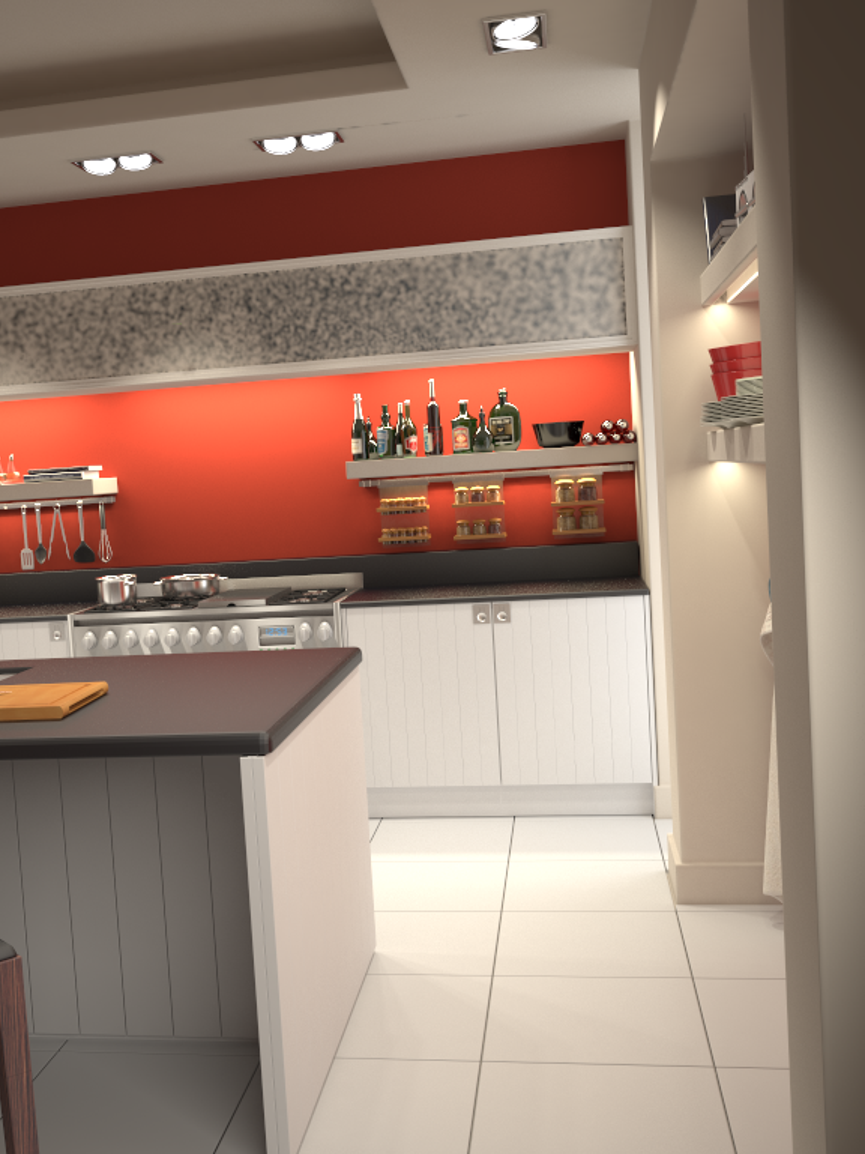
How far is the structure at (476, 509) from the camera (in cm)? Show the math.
Opposite edges: (480, 475), (480, 542)
True span ~ 33.6 cm
Apparent span = 542 - 475 = 67 px
Focal length ~ 1330 px
Depth = focal length * true span / apparent span = 1330 * 33.6 / 67 = 667.0 cm
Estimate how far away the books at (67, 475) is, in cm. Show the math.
Opposite edges: (23, 476), (100, 472)
True span ~ 40.0 cm
Apparent span = sqrt((100 - 23)**2 + (476 - 472)**2) = 77 px
Depth = focal length * true span / apparent span = 1330 * 40.0 / 77 = 690.9 cm
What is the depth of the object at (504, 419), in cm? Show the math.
Opposite edges: (505, 388), (504, 451)
True span ~ 30.3 cm
Apparent span = sqrt((505 - 504)**2 + (451 - 388)**2) = 63 px
Depth = focal length * true span / apparent span = 1330 * 30.3 / 63 = 639.7 cm
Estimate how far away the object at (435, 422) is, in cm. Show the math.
Opposite edges: (429, 380), (435, 455)
True span ~ 36.7 cm
Apparent span = sqrt((435 - 429)**2 + (455 - 380)**2) = 75 px
Depth = focal length * true span / apparent span = 1330 * 36.7 / 75 = 650.8 cm
